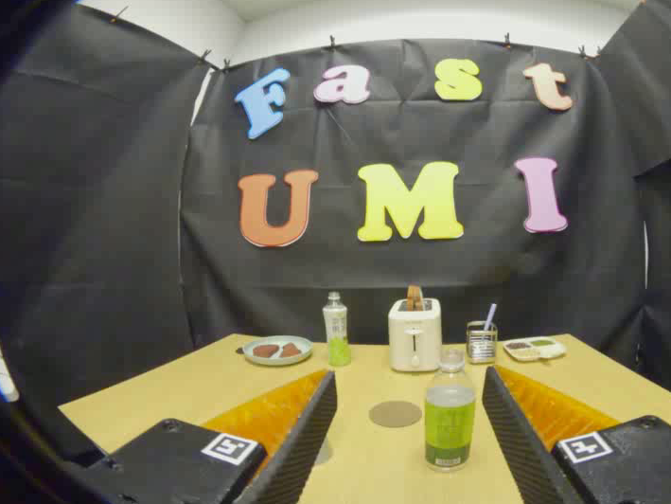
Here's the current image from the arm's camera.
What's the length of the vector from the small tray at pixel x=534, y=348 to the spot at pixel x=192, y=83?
182.1 cm

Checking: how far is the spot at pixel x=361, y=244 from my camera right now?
99.6 cm

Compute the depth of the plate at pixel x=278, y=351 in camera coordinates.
80.1 cm

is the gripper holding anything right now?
no, it looks empty

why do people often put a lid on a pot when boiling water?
the lid keeps the heat in, so the water boils faster.

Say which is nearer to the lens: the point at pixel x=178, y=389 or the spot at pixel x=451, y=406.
The spot at pixel x=451, y=406

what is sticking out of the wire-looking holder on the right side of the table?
a light blue or purple stick-like thing is standing in the holder.

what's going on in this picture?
a gripper with two fingers is over a light wooden table with bottles, a toaster and some dishes, in front of a black backdrop with colorful letters.

